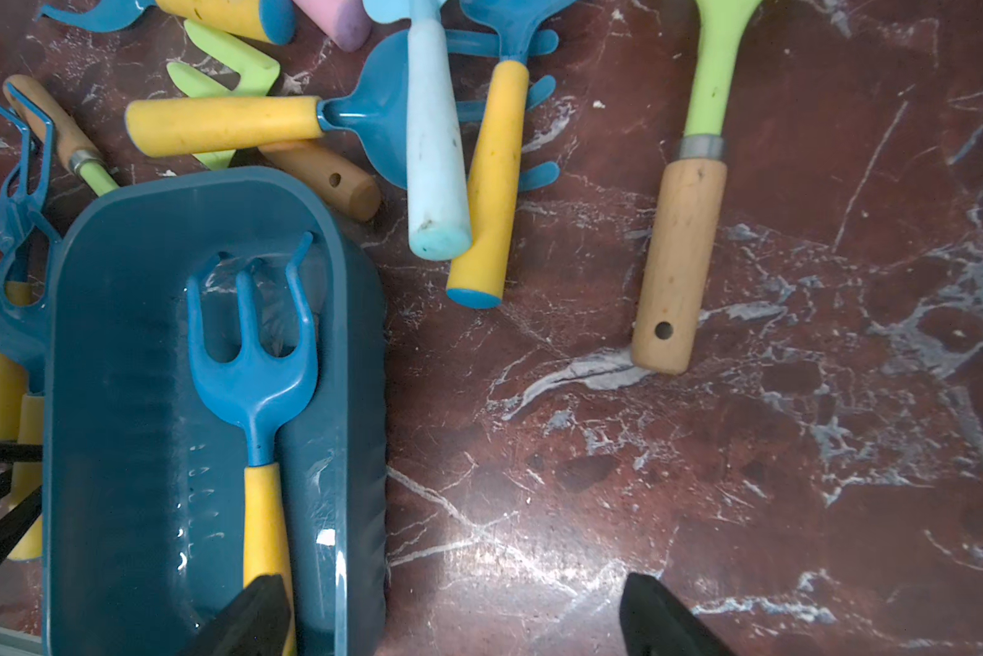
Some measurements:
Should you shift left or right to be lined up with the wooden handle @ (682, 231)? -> right
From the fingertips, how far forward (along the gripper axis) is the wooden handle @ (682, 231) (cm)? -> 10.8 centimetres
